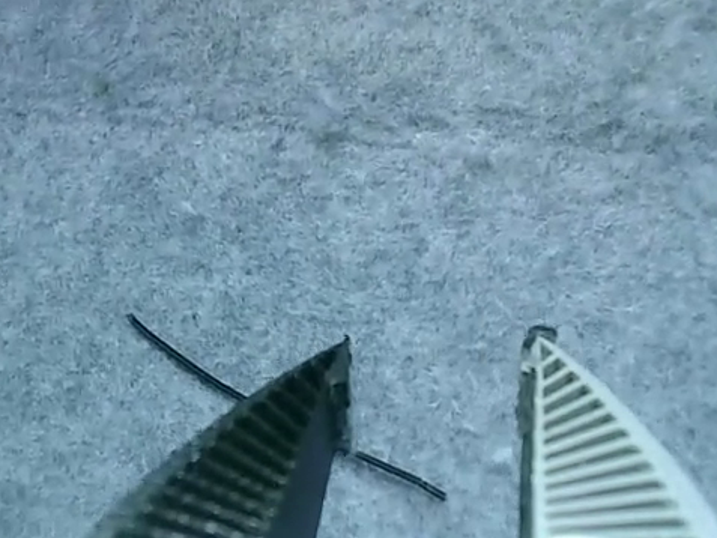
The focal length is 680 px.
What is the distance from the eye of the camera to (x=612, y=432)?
10.1 centimetres

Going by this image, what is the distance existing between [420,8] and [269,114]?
55 mm

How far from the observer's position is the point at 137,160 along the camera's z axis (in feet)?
0.724

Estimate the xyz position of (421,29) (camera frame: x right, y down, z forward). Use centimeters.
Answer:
(1.8, -6.9, 19.6)

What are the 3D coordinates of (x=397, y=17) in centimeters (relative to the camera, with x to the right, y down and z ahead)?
(1.2, -7.4, 19.9)

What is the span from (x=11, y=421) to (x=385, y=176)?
0.144 m

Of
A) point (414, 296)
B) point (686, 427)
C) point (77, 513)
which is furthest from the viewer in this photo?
point (77, 513)

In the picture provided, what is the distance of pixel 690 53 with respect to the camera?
0.172 metres

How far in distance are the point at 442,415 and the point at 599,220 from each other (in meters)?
0.065

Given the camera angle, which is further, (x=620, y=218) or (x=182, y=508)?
(x=620, y=218)

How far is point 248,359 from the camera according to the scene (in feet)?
0.649

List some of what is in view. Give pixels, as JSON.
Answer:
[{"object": "thin black strand", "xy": [200, 374]}]

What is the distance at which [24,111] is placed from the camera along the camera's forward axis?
23.9 centimetres

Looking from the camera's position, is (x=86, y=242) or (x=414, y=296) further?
(x=86, y=242)

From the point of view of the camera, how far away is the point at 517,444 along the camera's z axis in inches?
6.71

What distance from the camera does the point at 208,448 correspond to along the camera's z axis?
4.00 inches

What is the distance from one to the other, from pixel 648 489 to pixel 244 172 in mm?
151

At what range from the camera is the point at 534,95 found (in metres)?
0.183
